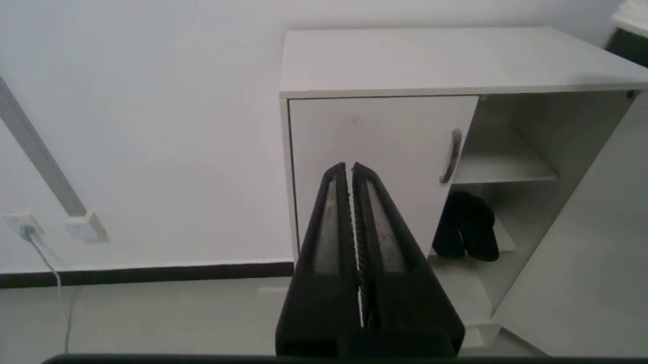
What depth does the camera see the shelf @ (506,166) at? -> 56.7 centimetres
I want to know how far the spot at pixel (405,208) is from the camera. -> 49.4 centimetres
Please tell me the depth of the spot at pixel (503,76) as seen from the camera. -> 39.8 centimetres
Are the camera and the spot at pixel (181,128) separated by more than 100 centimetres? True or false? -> False
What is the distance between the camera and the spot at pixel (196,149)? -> 69.8 centimetres
